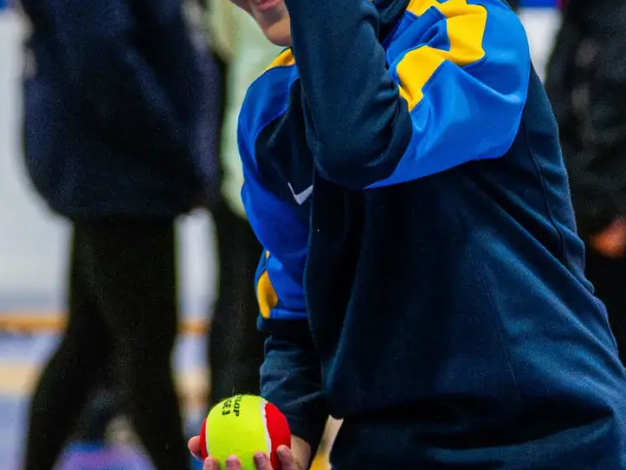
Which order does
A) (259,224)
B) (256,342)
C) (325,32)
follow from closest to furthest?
(325,32) < (259,224) < (256,342)

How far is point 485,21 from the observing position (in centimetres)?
303

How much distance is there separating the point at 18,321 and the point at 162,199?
5936 millimetres

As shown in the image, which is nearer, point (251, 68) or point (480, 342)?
point (480, 342)

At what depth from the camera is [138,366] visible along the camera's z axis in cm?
706

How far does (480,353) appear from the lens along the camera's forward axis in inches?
118

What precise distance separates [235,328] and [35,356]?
8967 mm

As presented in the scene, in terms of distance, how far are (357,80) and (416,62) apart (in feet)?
0.88

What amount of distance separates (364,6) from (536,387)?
45 cm

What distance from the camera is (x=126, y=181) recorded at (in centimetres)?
702

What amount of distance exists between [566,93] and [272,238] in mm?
3946

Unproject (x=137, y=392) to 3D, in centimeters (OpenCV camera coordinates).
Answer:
(-36, 32, 708)

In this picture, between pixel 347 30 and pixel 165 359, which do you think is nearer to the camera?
pixel 347 30

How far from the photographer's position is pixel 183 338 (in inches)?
681

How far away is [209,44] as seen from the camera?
822cm

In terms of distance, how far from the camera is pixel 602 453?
3.03 m

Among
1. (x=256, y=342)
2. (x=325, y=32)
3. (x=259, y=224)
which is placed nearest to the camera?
(x=325, y=32)

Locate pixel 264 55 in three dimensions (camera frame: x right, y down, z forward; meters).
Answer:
(-0.10, -0.37, 7.15)

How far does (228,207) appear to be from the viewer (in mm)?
7792

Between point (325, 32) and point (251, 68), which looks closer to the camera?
point (325, 32)

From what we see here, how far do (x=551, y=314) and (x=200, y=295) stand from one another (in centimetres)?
1638

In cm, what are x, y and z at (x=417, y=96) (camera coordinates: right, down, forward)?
(9, -12, 288)

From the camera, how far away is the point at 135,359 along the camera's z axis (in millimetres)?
7059
